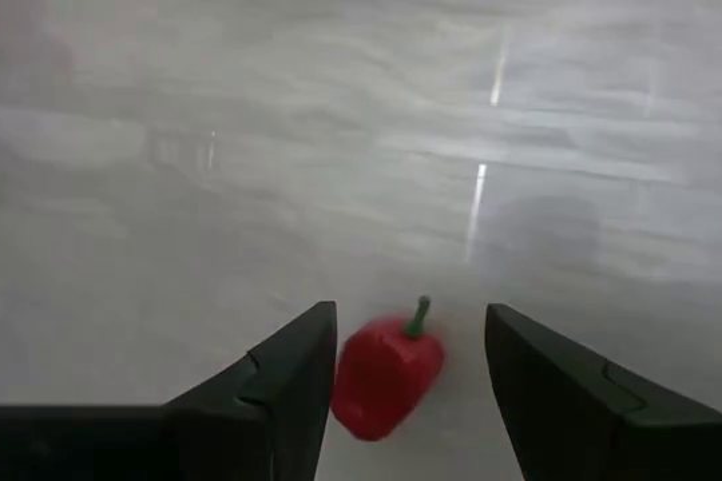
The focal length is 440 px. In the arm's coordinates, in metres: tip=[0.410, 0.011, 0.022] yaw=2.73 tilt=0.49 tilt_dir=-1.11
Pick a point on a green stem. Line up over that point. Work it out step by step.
Green stem: at (415, 329)
Spot straight below the gripper: (441, 298)
Offset right in the picture ≈ -0.005 m
Offset up in the picture ≈ -0.006 m
Picture right, in the arm's axes = (cos(yaw), sin(yaw)) = (cos(2.73), sin(2.73)) = (-0.916, 0.400)
Picture up, in the arm's axes = (-sin(yaw), cos(yaw)) = (-0.400, -0.916)
Move = offset right · picture right + offset up · picture up = -0.005 · (-0.916, 0.400) + (-0.006) · (-0.400, -0.916) = (0.007, 0.003) m
New position = tip + move = (0.410, 0.011) + (0.007, 0.003) = (0.417, 0.014) m
Distance to move = √(0.007² + 0.003²) = 0.008 m
Lined up already (within 0.02 m)? 0.008 < 0.02, so yes
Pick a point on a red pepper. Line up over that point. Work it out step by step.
Red pepper: at (391, 361)
Spot straight below the gripper: (441, 298)
Offset right in the picture ≈ -0.008 m
Offset up in the picture ≈ -0.013 m
Picture right, in the arm's axes = (cos(yaw), sin(yaw)) = (cos(2.73), sin(2.73)) = (-0.916, 0.400)
Picture up, in the arm's axes = (-sin(yaw), cos(yaw)) = (-0.400, -0.916)
Move = offset right · picture right + offset up · picture up = -0.008 · (-0.916, 0.400) + (-0.013) · (-0.400, -0.916) = (0.013, 0.009) m
New position = tip + move = (0.410, 0.011) + (0.013, 0.009) = (0.423, 0.020) m
Distance to move = √(0.013² + 0.009²) = 0.016 m
Lined up already (within 0.02 m)? 0.016 < 0.02, so yes
